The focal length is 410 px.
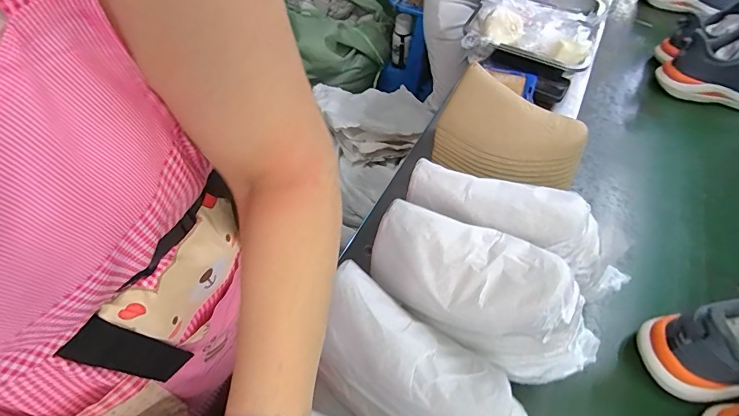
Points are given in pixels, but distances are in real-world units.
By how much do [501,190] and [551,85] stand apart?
1.535ft

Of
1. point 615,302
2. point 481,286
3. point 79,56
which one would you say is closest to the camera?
point 79,56

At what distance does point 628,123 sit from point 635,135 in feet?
0.104

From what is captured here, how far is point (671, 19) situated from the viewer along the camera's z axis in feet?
3.575

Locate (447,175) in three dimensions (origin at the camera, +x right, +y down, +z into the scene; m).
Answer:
(0.089, -0.038, 0.467)

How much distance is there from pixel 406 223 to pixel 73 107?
31.6cm

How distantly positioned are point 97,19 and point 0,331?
0.138 metres

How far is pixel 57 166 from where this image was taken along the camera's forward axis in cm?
17.1

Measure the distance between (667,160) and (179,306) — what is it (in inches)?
32.38

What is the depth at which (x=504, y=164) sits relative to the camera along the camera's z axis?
1.716 ft

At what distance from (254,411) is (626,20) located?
1299 millimetres

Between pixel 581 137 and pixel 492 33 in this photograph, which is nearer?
pixel 581 137

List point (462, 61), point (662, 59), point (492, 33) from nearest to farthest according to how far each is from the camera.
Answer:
1. point (492, 33)
2. point (662, 59)
3. point (462, 61)

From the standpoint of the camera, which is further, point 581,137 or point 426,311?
point 581,137

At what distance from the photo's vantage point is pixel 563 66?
79.4 cm

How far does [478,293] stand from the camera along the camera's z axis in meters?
0.404

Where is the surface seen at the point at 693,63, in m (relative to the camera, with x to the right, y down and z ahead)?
(0.646, -0.287, 0.814)

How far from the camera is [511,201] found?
0.443 metres

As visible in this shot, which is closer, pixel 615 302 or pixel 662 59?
pixel 615 302

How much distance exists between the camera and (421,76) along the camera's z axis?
152.2cm

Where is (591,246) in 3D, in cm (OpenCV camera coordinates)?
(24.0, 4.2, 44.2)

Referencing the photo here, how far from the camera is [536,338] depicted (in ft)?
1.339

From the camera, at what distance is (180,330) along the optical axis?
352 mm
